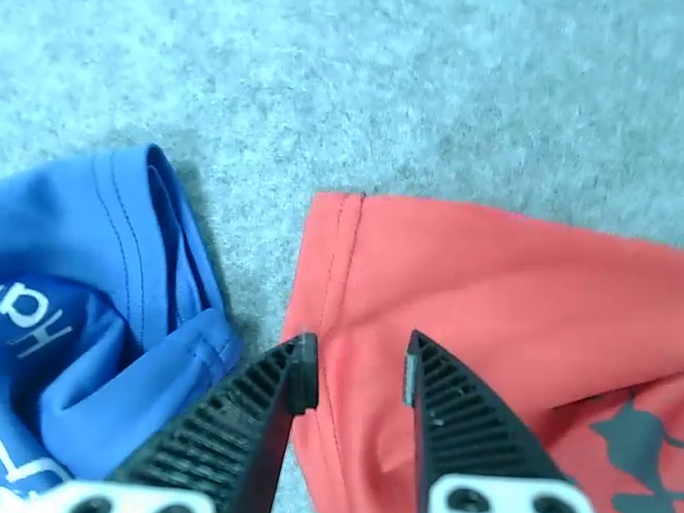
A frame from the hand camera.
Is the surface at 428,355 further back in the scene than the surface at 662,173? (yes/no)
no
I'm wondering how far the surface at 309,66 is from the blue shirt seen at 92,289.
0.112 metres
Along the viewing direction, how far away is the blue shirt seen at 92,289?
0.184 metres
What depth does the camera see the surface at 300,113 at?
0.175 metres
Distance of the surface at 224,389 relative to the surface at 300,113?
0.105 metres
please estimate depth for the surface at 224,389
0.104 metres
Give the depth of the surface at 309,66 relative to the camera.
0.172 metres
Give me the depth of the surface at 625,46.
0.168 metres
